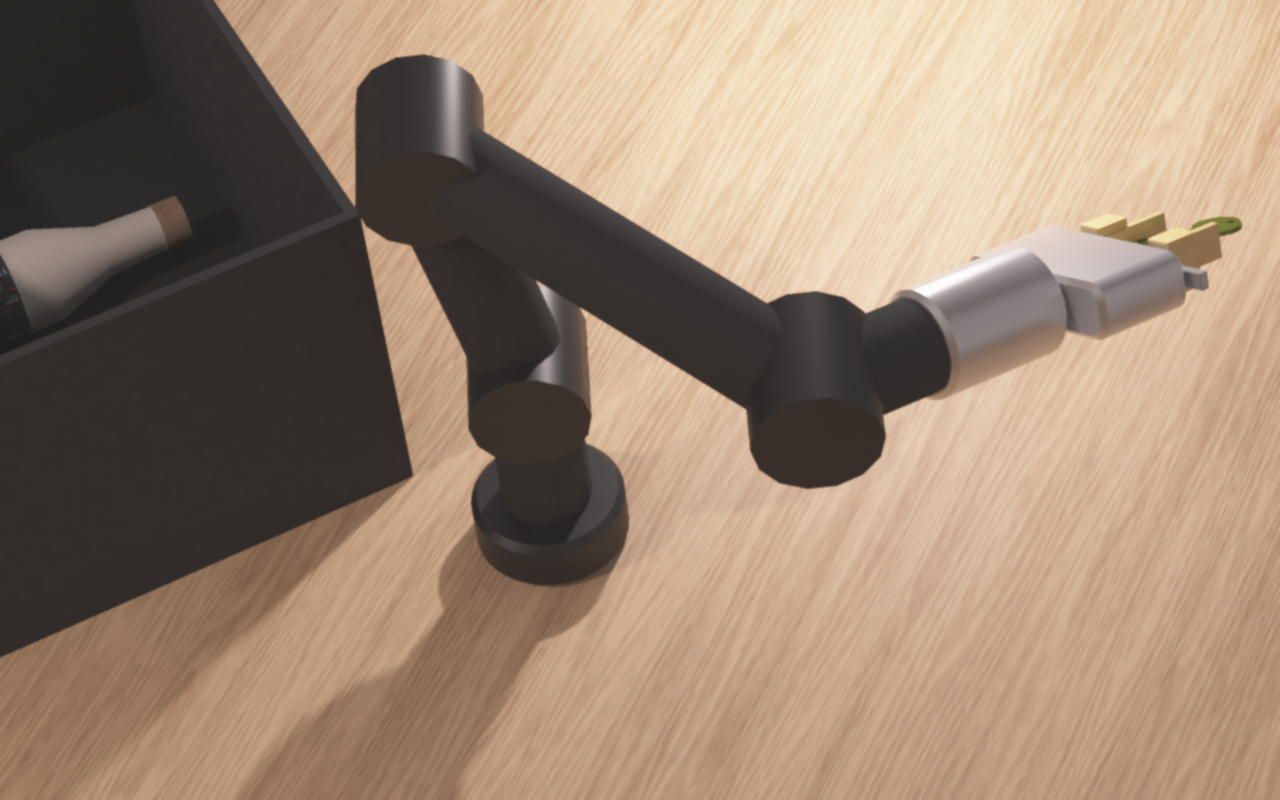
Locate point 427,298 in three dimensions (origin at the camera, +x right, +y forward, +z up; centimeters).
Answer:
(-13.2, 234.5, 6.3)

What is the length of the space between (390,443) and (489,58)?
0.373 m

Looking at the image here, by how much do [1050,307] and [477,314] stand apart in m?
0.310

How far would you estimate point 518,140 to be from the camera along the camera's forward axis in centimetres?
243.4

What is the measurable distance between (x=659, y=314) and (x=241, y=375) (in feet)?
1.030

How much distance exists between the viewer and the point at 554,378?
2.064 meters

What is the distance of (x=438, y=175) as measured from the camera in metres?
1.941

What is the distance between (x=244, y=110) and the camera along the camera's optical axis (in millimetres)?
2231

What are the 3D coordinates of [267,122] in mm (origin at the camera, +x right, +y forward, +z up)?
(-216, 2183, 161)

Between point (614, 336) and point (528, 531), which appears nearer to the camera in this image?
point (528, 531)

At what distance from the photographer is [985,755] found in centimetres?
206.9

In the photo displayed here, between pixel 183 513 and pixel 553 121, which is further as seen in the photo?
pixel 553 121

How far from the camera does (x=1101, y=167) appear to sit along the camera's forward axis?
2369mm

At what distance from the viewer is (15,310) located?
7.580 feet

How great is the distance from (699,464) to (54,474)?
1.260ft

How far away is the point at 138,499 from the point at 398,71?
33.0 cm

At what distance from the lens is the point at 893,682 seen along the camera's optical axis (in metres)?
2.109

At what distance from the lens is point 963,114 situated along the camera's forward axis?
2413 mm

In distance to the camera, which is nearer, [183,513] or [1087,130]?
[183,513]

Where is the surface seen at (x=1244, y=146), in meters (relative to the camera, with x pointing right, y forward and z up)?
(0.380, 2.370, 0.159)

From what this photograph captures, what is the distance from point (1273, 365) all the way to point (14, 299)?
76.4 centimetres
